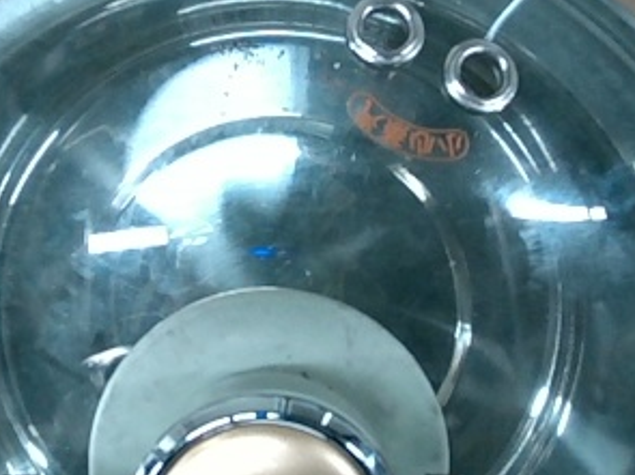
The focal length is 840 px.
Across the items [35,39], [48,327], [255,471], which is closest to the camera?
[255,471]

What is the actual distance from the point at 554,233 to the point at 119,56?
0.122 m

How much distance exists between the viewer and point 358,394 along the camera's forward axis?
15.4cm

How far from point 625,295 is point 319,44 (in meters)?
0.102

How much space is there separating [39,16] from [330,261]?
10.8cm

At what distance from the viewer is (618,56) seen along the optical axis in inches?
7.51

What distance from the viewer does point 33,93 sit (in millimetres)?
203

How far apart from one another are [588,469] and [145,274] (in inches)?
5.30

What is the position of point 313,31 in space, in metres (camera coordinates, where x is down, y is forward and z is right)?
(-0.053, 0.210, -0.001)

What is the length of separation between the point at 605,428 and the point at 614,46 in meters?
0.102

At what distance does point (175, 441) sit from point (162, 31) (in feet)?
0.357

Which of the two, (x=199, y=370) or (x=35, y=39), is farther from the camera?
(x=35, y=39)

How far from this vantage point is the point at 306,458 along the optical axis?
0.447 feet

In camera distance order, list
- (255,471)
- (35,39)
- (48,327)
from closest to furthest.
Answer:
(255,471)
(35,39)
(48,327)

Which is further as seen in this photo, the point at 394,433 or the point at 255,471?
the point at 394,433

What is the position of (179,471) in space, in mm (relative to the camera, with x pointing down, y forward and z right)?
(38, 136, -22)

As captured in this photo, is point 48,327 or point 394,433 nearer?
point 394,433

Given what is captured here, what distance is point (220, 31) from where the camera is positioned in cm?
20.8

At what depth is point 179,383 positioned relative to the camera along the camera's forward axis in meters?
0.153

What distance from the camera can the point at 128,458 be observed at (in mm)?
153

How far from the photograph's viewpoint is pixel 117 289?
0.799 feet

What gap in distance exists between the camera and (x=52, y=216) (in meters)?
0.229

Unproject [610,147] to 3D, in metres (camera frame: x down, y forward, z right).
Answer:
(-0.022, 0.205, 0.071)
